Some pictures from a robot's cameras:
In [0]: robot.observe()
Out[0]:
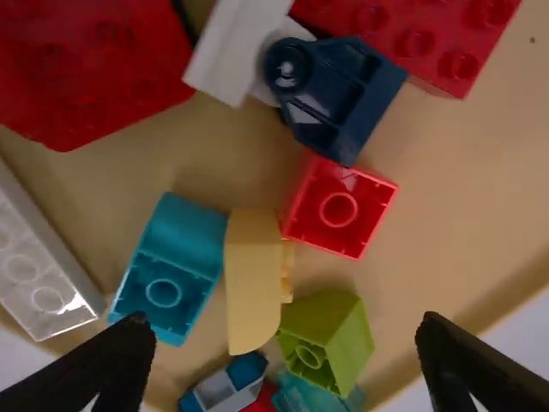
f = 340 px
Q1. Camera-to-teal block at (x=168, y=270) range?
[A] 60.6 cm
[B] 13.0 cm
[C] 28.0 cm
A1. [B]

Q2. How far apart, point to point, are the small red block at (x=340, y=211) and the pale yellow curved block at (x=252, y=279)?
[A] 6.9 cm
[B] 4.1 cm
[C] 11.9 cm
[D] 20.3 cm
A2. [B]

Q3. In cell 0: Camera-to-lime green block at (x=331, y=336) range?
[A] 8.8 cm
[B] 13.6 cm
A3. [B]

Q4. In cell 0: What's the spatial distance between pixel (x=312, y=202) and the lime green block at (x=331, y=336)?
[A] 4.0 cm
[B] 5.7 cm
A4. [B]

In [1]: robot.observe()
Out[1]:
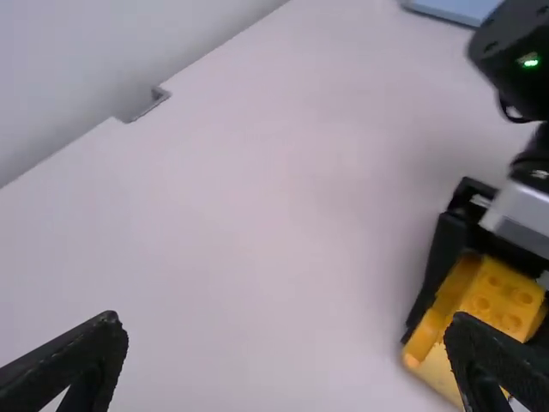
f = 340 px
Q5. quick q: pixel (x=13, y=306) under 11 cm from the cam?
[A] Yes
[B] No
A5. [B]

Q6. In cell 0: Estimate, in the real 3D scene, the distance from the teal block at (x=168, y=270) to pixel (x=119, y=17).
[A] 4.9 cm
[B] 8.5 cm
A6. [B]

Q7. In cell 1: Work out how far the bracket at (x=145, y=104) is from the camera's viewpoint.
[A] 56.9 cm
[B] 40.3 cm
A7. [B]

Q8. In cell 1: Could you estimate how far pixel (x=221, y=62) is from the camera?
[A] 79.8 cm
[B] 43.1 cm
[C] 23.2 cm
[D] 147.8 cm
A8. [B]

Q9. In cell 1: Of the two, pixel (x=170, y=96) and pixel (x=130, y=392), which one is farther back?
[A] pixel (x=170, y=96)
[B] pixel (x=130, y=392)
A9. [A]

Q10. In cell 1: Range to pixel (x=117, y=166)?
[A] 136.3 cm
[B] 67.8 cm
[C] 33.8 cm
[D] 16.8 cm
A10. [C]

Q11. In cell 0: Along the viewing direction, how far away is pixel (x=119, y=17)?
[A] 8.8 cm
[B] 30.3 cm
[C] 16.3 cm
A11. [A]

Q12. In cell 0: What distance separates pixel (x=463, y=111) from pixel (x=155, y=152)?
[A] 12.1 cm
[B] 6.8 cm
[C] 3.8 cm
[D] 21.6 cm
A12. [A]

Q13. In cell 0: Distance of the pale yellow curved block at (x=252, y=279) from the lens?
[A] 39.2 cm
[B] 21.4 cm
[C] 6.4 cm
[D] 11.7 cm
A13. [D]

